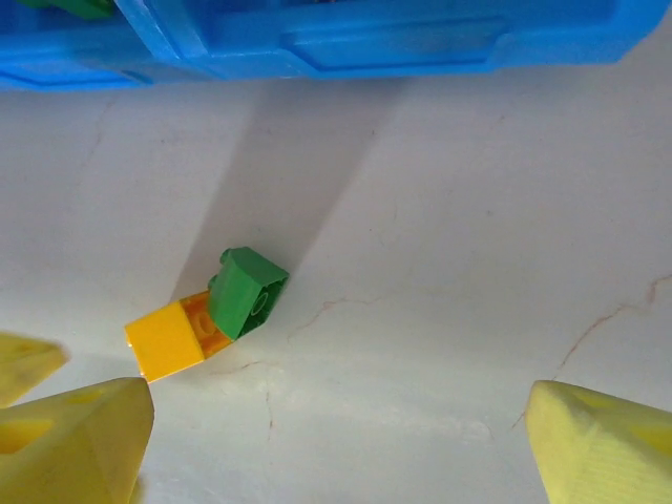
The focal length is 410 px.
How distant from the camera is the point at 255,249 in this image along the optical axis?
0.707 feet

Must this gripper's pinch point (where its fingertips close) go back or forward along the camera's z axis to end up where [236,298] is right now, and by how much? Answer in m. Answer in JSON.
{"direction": "forward", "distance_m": 0.093}

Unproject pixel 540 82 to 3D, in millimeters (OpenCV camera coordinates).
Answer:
(86, -71, 170)

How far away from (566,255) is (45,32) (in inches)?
9.39

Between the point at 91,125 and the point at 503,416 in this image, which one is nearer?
the point at 503,416

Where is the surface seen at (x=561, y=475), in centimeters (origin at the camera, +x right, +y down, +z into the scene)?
(4.5, 4.4, 8.1)

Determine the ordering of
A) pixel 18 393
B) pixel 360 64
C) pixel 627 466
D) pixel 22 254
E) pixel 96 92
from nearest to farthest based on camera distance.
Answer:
pixel 627 466 < pixel 360 64 < pixel 18 393 < pixel 96 92 < pixel 22 254

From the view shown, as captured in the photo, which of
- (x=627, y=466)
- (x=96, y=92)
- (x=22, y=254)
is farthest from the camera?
(x=22, y=254)

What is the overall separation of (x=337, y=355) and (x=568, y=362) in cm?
10.5

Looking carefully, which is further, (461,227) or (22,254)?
(22,254)

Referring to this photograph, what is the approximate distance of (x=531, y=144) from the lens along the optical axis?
17.3 cm

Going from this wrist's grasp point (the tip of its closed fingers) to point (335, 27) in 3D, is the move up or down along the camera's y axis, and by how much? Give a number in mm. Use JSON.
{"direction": "up", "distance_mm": 110}

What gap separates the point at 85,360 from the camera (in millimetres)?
258

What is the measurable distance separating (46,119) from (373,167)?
0.668 ft

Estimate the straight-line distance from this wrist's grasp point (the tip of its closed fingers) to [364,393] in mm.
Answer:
119

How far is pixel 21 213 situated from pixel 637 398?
0.350m

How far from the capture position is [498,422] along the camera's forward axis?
18.9 cm

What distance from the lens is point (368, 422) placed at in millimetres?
207

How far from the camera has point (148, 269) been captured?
23.6cm

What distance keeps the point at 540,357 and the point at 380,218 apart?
94mm

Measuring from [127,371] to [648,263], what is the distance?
27.5 centimetres

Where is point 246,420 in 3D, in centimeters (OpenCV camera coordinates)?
(-4.9, 9.3, 22.8)

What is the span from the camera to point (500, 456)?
0.625 feet

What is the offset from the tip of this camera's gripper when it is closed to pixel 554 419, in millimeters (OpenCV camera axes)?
(44, 0, -11)

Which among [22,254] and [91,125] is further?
[22,254]

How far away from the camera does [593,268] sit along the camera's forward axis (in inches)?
6.75

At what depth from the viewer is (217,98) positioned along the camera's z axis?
213mm
